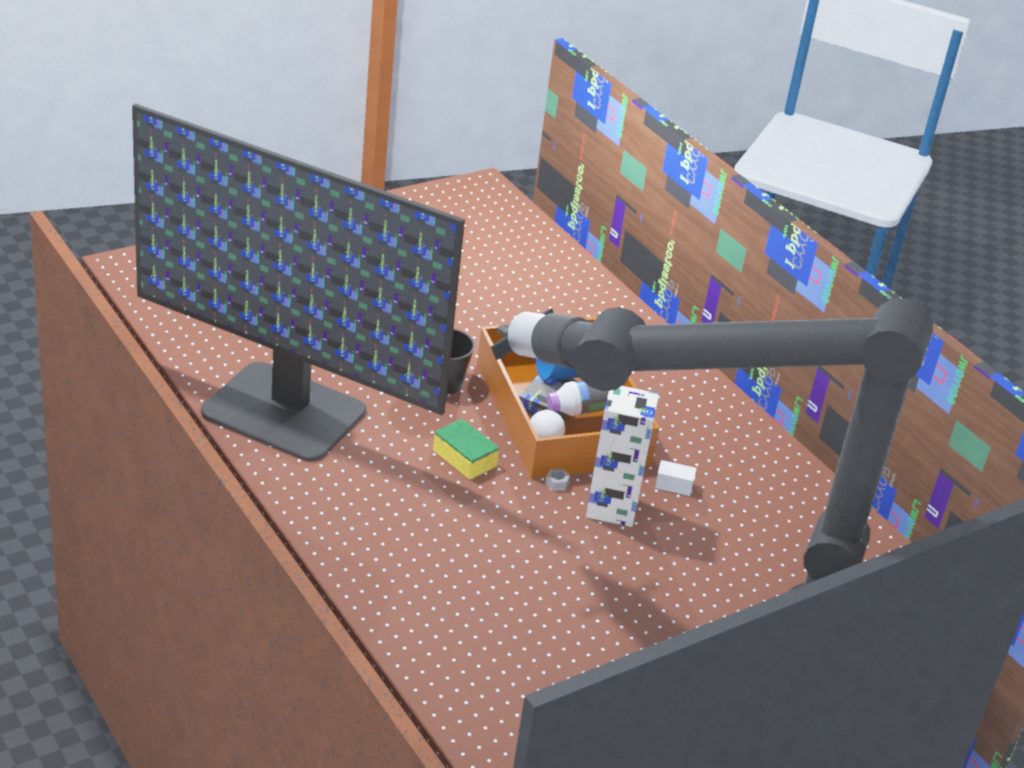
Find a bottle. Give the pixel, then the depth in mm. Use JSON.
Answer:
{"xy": [577, 399], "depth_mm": 2694}

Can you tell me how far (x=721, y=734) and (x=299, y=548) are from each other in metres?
0.665

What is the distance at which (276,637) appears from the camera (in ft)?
7.753

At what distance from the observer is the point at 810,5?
177.44 inches

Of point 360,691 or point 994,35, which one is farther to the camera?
point 994,35

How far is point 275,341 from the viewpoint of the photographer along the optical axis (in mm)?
2622

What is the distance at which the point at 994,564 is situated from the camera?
2.322m

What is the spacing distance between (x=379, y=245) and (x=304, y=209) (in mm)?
125

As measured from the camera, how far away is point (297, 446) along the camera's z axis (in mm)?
2620

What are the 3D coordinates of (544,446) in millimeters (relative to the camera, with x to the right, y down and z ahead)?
(49, 94, 2600)

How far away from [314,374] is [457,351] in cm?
23.5

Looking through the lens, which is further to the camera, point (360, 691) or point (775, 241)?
point (775, 241)

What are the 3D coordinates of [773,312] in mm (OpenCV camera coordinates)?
(446, -122, 2939)

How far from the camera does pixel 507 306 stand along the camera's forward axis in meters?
3.004

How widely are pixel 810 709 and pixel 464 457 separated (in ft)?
2.149

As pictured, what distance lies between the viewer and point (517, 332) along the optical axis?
2.292m

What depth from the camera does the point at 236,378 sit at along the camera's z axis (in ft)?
8.987

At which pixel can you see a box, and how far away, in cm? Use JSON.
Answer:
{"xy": [621, 455], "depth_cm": 249.5}

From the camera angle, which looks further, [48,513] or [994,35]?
[994,35]
